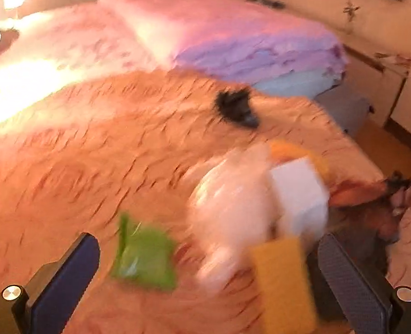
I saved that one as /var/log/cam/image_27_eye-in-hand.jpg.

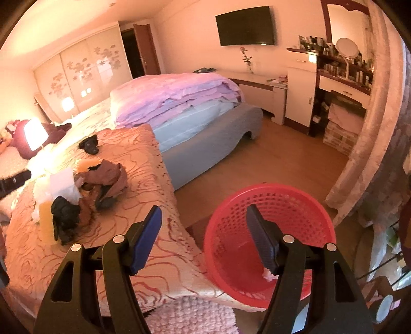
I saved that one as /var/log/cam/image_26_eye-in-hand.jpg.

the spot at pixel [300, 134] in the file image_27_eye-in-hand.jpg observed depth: 374 millimeters.
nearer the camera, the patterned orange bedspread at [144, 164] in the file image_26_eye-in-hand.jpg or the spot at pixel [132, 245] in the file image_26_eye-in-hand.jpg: The spot at pixel [132, 245] in the file image_26_eye-in-hand.jpg.
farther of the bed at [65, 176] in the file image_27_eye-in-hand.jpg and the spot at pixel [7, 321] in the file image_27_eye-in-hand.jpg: The bed at [65, 176] in the file image_27_eye-in-hand.jpg.
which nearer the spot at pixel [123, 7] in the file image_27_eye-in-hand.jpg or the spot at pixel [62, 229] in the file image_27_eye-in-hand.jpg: The spot at pixel [62, 229] in the file image_27_eye-in-hand.jpg.
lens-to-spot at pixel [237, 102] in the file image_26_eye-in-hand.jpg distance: 1157 millimeters.
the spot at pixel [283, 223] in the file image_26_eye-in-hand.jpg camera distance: 281 millimeters.
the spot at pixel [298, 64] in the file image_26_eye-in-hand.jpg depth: 907 millimeters.
